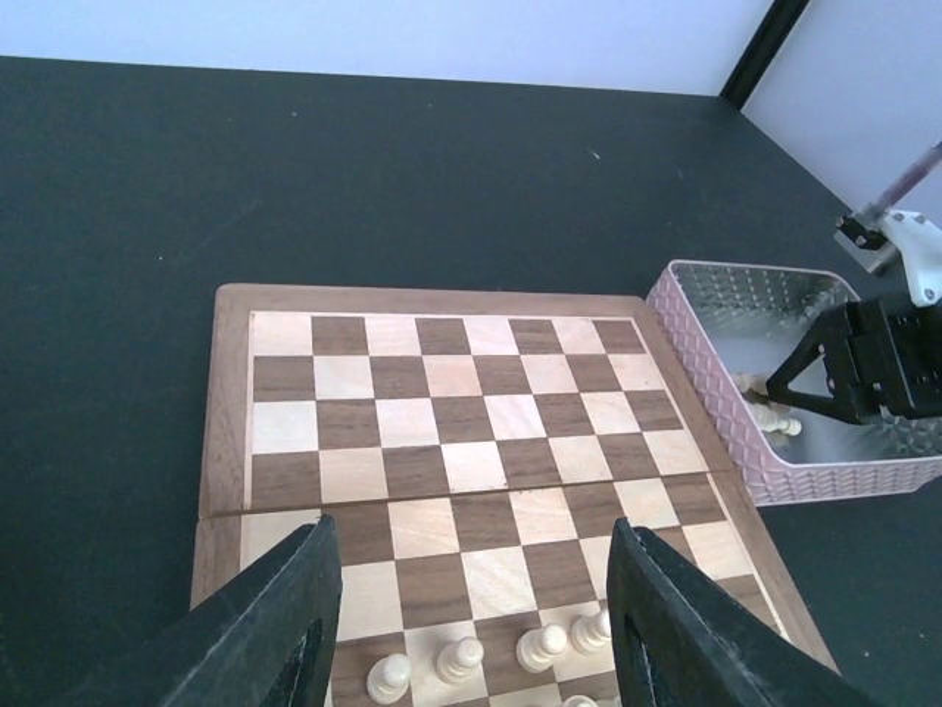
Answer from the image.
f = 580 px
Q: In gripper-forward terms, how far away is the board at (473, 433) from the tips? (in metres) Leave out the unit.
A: 0.189
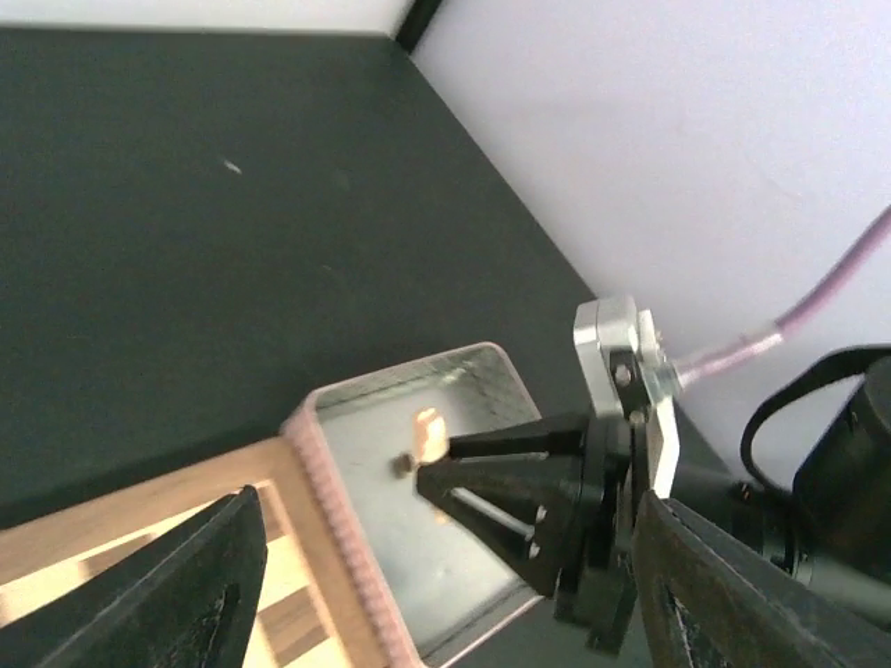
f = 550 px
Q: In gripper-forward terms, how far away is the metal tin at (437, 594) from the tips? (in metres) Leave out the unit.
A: 0.176
